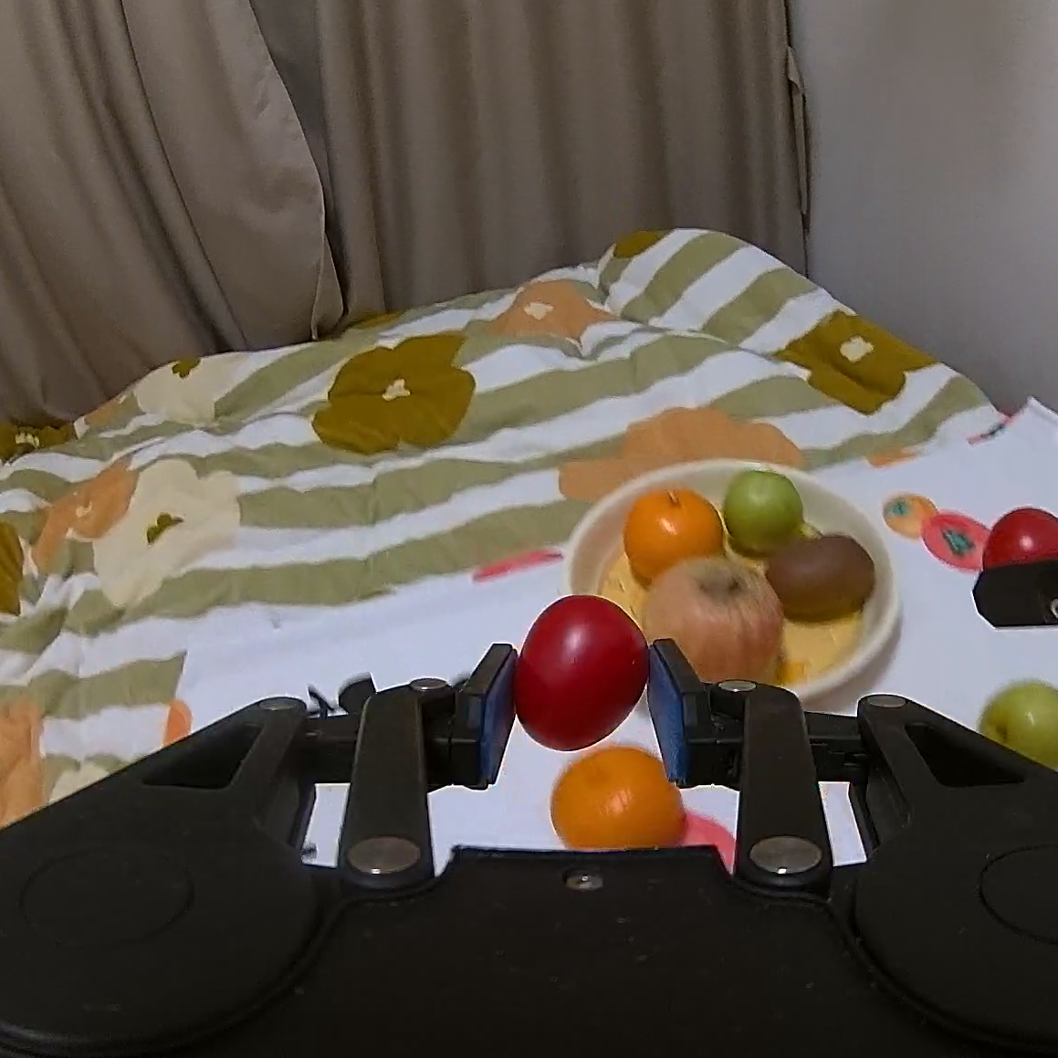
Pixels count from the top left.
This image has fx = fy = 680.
Input: For the brown kiwi at (820, 578) to reach the location of the green fruit at (764, 503), what distances along the camera's left/right, up/down and forward/back are needed?
Output: Left 2.2 centimeters, up 4.2 centimeters and forward 4.3 centimeters.
Input: To get to the red tomato at (1028, 532) in this view, which way must the green fruit at (764, 503) slide, left or right?
Output: Right.
Input: is the green fruit at (764, 503) less than 2.9 centimeters across
Output: No.
Input: i need to know: does the red tomato at (1028, 532) go farther from the camera or closer to the camera when it's moved to the brown kiwi?
Output: Farther.
